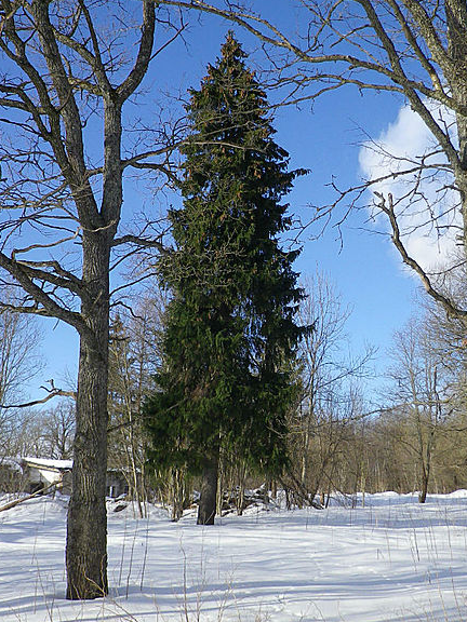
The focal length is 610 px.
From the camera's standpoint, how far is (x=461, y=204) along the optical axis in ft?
15.8

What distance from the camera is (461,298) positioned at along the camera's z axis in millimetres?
16724

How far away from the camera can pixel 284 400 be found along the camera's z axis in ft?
45.6

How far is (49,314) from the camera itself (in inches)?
245

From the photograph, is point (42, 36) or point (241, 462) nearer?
point (42, 36)

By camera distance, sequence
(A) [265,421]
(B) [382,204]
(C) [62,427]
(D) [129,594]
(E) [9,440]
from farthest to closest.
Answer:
(C) [62,427], (E) [9,440], (A) [265,421], (D) [129,594], (B) [382,204]

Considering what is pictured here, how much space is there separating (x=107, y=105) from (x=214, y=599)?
539cm

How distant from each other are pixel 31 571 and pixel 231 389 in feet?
21.9

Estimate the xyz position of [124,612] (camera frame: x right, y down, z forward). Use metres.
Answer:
(-0.89, 2.50, 5.16)

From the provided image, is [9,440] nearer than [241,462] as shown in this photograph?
No

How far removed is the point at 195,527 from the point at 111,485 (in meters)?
21.3

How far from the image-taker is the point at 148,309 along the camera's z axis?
20298 millimetres

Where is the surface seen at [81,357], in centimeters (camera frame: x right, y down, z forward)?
(-159, 49, 653)

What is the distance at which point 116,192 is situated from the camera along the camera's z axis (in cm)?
695

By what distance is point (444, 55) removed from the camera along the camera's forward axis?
430 cm

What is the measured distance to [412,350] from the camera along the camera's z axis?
26.7 m

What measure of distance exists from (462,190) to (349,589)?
12.8 feet

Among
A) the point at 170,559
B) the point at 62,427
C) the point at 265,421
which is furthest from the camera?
the point at 62,427

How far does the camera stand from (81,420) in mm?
6421

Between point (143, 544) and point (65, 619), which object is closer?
point (65, 619)

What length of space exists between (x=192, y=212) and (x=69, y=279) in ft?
5.51

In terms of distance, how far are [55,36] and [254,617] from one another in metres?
6.12

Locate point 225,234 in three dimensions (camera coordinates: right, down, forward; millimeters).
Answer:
(-180, -1784, 14224)
